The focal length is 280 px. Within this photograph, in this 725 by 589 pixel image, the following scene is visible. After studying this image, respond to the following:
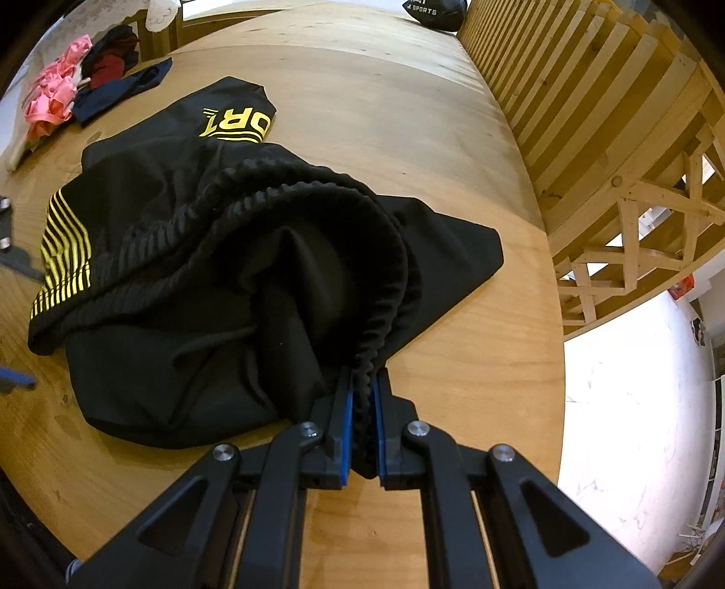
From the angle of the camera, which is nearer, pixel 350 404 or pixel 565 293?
pixel 350 404

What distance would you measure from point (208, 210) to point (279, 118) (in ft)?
0.587

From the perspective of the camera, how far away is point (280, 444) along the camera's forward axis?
6.8cm

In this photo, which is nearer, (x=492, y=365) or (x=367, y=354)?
(x=367, y=354)

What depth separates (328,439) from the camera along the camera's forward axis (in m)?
0.073

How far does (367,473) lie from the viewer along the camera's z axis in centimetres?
9.8

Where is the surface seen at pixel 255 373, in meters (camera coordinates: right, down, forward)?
(-0.049, 0.032, 0.116)

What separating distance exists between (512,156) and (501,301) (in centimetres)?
21.7

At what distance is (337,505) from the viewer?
112mm

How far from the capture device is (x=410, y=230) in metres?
0.179

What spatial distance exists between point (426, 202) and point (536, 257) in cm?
10.7

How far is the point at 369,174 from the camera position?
20.0cm

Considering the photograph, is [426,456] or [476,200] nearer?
[426,456]

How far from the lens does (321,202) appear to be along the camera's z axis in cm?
10.0

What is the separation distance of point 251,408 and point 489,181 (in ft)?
0.870

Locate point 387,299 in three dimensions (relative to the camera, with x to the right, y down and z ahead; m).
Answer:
(0.009, -0.001, 0.115)

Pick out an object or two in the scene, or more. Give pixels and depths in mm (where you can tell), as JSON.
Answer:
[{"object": "black shorts", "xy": [218, 281]}, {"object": "elastic waistband", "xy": [363, 254], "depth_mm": 117}, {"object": "wooden table", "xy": [385, 136], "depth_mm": 226}]

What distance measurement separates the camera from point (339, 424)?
78 millimetres
